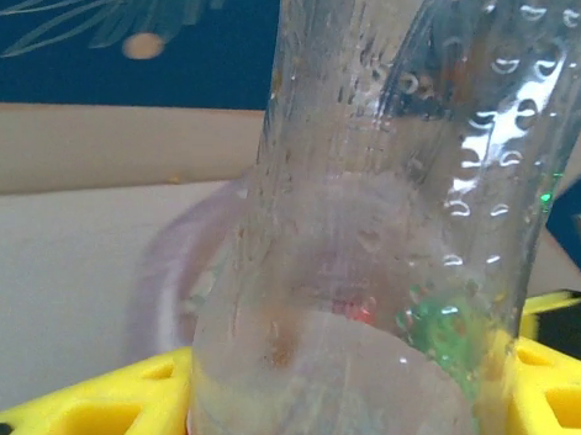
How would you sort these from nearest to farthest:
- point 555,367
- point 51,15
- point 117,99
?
point 555,367
point 51,15
point 117,99

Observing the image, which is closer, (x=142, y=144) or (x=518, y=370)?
(x=518, y=370)

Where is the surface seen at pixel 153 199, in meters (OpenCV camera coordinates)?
(-0.189, -0.026, 0.692)

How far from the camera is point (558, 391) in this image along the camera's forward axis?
69mm

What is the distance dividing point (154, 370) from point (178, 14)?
510 millimetres

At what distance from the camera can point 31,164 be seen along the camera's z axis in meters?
0.608

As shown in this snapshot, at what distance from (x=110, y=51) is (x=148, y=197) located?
0.732ft

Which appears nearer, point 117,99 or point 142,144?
point 117,99

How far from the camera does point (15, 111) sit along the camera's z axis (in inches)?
21.21

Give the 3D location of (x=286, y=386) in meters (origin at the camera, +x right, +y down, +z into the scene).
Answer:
(0.000, 0.017, 0.051)

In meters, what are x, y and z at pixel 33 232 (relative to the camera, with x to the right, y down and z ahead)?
(-0.298, 0.016, 0.591)

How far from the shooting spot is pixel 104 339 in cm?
54.6

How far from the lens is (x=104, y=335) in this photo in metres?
0.548

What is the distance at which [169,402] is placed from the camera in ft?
0.243

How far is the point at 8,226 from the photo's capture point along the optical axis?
58.2 centimetres

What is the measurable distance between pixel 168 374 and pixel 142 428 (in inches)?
0.62

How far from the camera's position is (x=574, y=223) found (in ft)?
2.551

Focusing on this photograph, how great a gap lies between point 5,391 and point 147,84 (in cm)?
34.8

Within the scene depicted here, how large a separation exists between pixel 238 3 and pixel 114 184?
1.034 feet

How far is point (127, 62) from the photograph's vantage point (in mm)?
545

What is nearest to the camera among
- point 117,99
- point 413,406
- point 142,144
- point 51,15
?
point 413,406

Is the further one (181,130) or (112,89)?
(181,130)

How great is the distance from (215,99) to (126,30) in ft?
0.512
